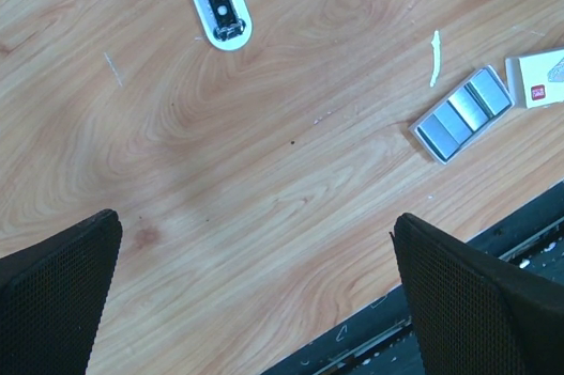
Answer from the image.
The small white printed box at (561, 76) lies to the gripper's right.
